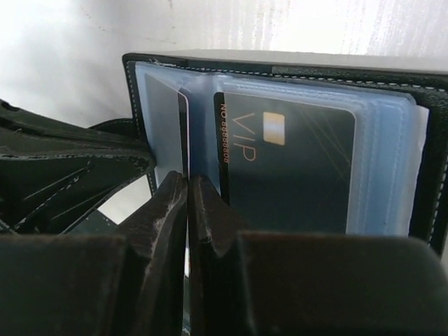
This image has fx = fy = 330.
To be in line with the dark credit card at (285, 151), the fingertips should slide four centimetres right.
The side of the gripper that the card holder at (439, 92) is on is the right.
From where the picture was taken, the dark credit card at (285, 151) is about thirteen centimetres away.
